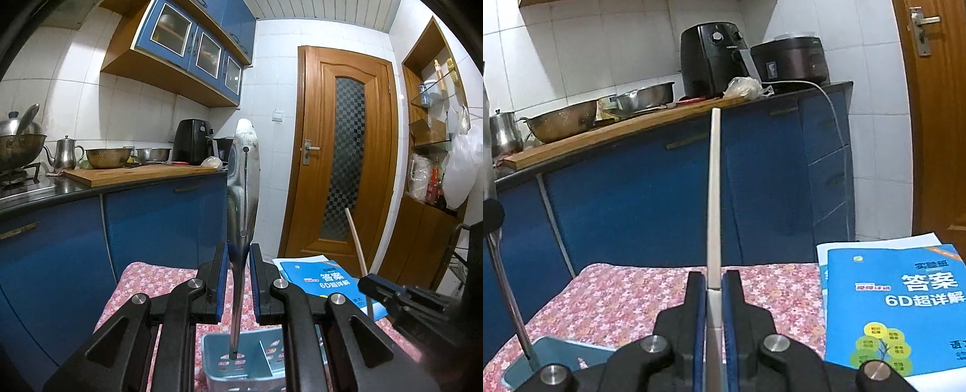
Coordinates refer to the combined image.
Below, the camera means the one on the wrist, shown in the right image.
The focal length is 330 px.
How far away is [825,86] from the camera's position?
1184mm

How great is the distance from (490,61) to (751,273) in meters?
1.05

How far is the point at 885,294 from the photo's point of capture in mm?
334

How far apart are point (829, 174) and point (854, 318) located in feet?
3.39

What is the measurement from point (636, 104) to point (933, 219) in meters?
1.20

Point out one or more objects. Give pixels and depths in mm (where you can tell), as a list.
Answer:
- blue workbook [918, 318]: 285 mm
- pink floral cloth [624, 297]: 441 mm
- pale chopstick [715, 201]

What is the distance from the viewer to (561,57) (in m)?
0.98

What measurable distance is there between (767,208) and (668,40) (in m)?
0.83

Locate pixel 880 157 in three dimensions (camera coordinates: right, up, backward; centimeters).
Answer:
(69.1, 17.2, -133.8)

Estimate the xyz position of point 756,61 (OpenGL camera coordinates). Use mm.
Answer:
(134, 559, -1284)

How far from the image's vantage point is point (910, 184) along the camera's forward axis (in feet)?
4.19

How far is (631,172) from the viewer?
2.274ft

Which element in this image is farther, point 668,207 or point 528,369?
point 668,207

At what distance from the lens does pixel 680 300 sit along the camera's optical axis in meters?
0.42

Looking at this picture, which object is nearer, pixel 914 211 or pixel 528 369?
pixel 528 369

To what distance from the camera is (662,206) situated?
30.02 inches

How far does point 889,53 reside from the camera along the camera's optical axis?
1133 millimetres

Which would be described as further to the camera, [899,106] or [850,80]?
[850,80]
